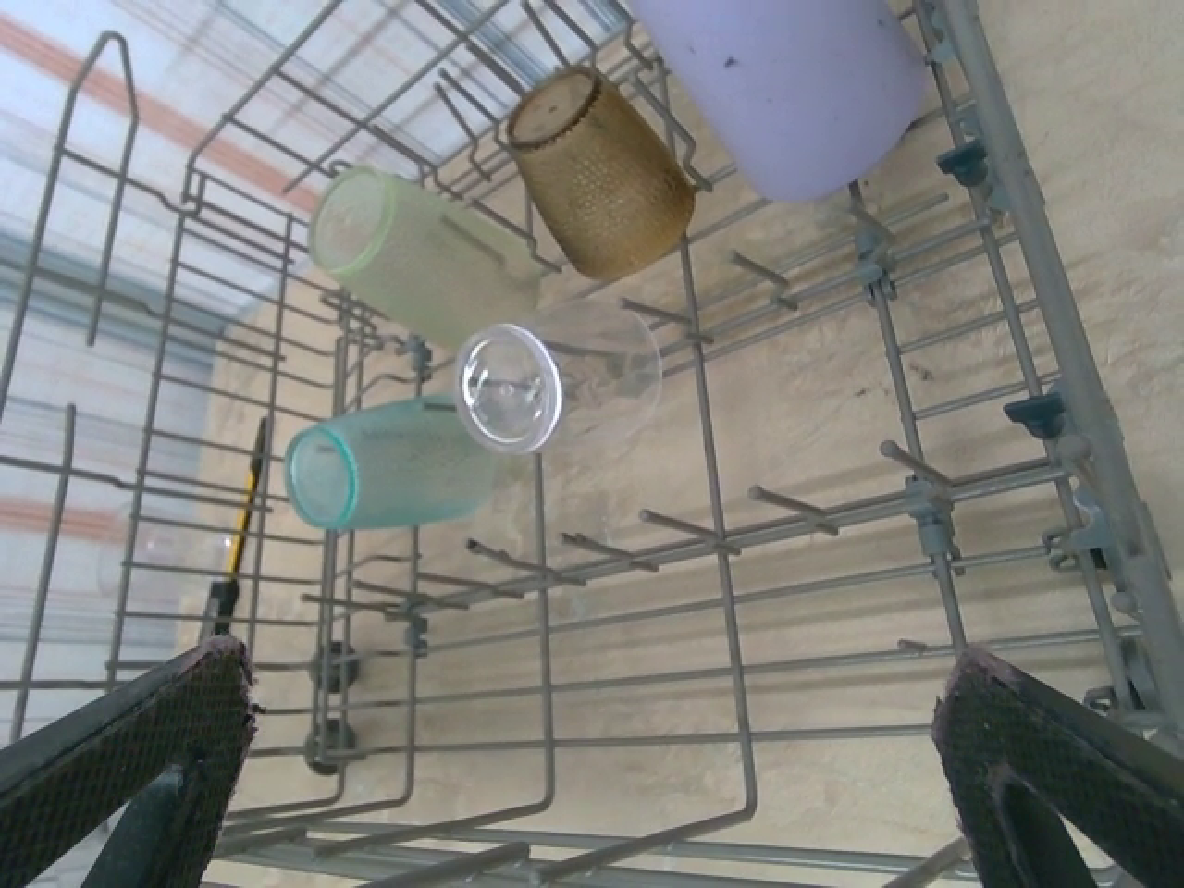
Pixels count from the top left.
> the rack or the yellow-green cup at 417,250 nearer to camera
Should be the rack.
> Depth estimate for the teal cup at 380,468, please.
Roughly 37.3 centimeters from the viewpoint.
> Quick check: width of the amber cup at 596,167?
Probably around 6.6 centimeters.
> Tell me how long the amber cup at 596,167 is, end to end.
Around 9.8 centimeters, longest side.
> Which is further off, the amber cup at 596,167 or the lavender cup at 787,84?
Looks like the amber cup.
